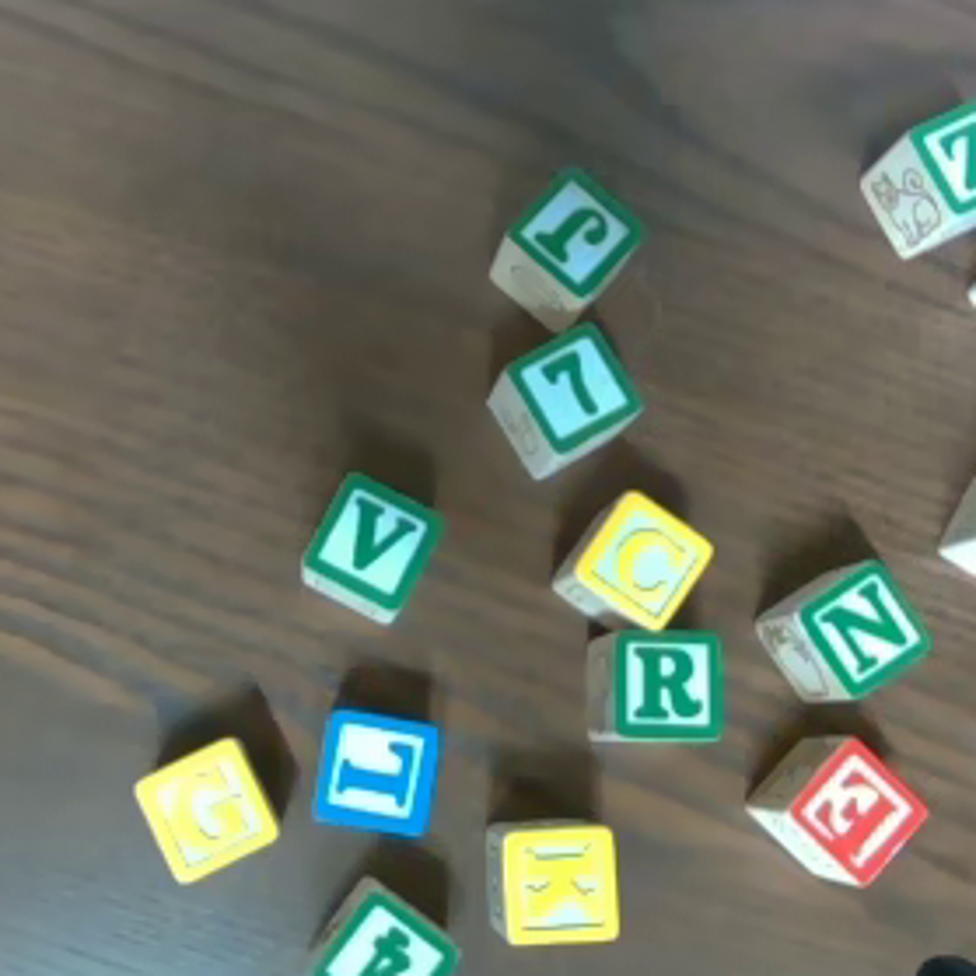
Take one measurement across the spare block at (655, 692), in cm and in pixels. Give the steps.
Physical size ≈ 3.1 cm
Edge pixels: (655, 631), (655, 743)
Size in pixels = 743 - 631 = 112 px
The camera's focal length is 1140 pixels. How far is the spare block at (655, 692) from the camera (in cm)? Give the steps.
Distance from the camera = focal length × physical size / size in pixels = 1140 × 3.1 / 112 = 31.6 cm
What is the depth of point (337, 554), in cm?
31.2
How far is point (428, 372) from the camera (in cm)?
35.1
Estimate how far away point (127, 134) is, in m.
0.36
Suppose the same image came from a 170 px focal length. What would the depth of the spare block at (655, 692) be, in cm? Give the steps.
Distance from the camera = focal length × physical size / size in pixels = 170 × 3.1 / 112 = 4.7 cm
